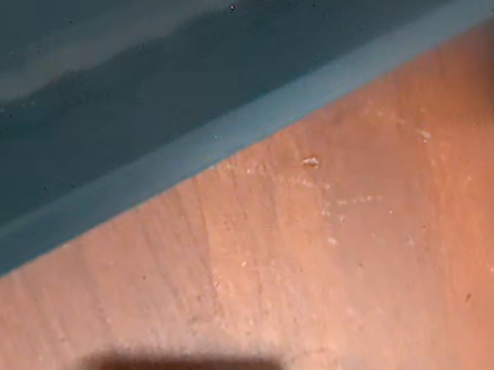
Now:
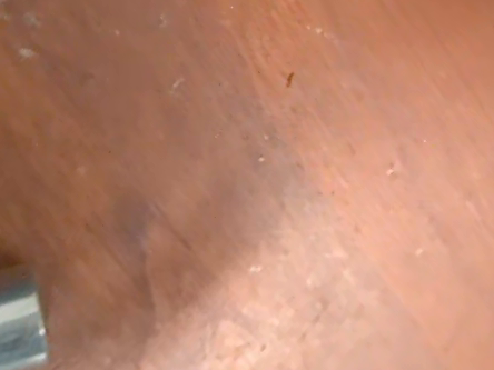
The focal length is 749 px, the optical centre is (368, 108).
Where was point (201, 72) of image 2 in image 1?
[423, 282]
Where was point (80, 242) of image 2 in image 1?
out of view
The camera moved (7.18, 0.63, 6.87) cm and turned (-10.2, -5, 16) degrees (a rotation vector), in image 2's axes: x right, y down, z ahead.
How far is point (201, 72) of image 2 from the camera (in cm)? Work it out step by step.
Match in image 1: (423, 282)
Lens distortion: small, but non-square pixels can throw off triangulation
Depth ≈ 14.2 cm
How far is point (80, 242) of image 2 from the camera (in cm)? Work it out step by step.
Match in image 1: out of view, so can't triangulate
Depth ≈ 13.6 cm
